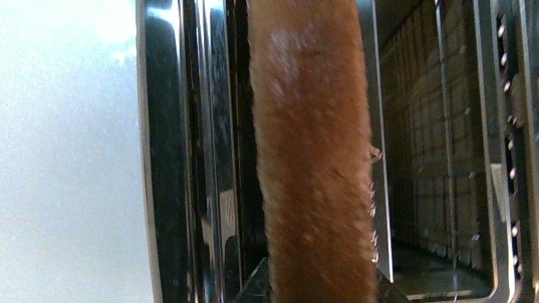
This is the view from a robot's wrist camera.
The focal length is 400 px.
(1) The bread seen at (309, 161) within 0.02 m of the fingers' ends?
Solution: no
